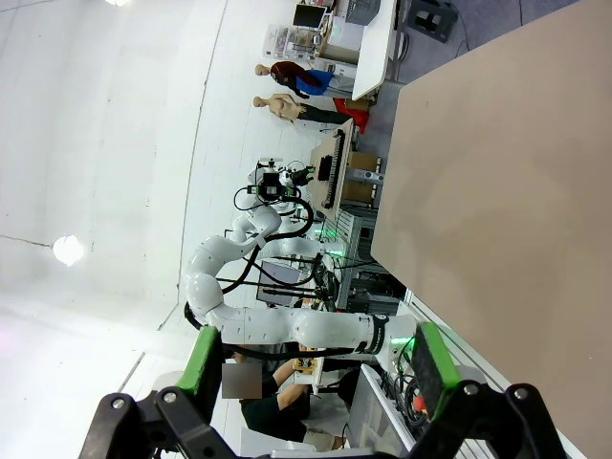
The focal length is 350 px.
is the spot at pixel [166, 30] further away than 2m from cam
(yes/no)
yes
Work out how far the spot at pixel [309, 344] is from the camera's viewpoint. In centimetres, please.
Its depth is about 91.2cm.
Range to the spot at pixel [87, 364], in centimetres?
That's 345.0cm.
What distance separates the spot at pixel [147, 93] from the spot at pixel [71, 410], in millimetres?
That's roughly 4499mm.
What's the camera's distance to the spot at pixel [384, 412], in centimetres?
101.1cm from the camera.
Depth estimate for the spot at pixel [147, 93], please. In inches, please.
Maybe 182.9in.
